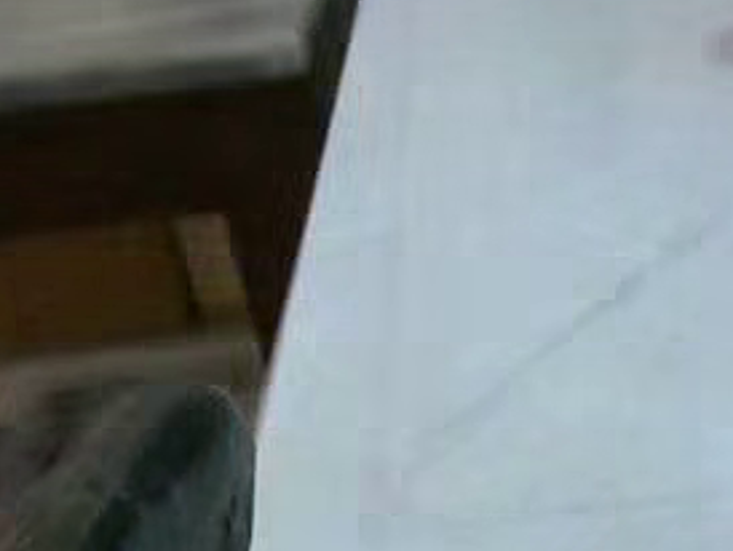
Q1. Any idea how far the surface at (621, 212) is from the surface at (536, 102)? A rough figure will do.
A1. 108 mm

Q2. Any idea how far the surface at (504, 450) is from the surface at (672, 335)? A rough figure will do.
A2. 57 mm

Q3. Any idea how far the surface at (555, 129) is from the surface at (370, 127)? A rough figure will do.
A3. 71 mm

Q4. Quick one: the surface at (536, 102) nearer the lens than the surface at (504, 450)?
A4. no

